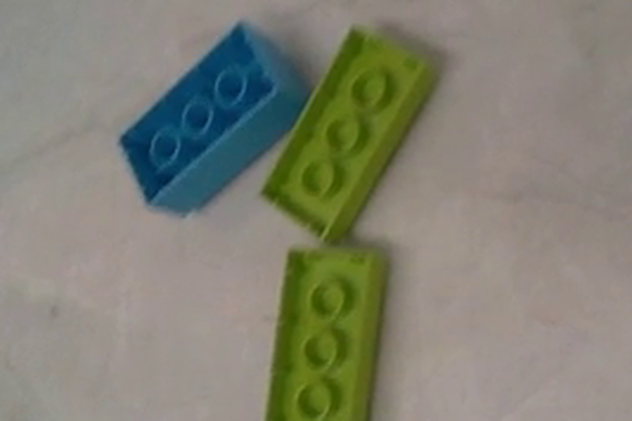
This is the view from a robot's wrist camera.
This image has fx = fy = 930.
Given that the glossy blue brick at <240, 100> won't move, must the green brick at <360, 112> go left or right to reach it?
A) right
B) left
B) left
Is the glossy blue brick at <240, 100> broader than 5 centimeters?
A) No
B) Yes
A) No
